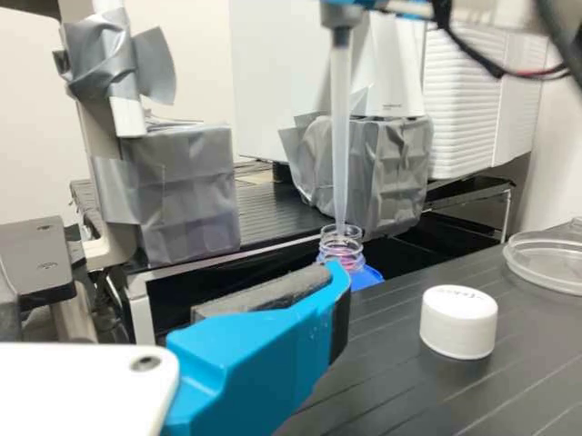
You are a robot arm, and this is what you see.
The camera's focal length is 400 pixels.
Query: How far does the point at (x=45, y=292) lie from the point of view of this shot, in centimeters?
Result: about 28.0 centimeters
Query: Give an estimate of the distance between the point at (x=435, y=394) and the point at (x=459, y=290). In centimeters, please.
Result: about 7.1 centimeters
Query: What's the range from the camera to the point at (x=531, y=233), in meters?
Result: about 0.363 meters
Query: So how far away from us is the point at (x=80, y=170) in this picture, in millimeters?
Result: about 836 millimeters
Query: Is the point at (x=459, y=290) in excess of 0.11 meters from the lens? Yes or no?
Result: yes
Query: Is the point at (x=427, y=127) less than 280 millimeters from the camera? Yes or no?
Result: no
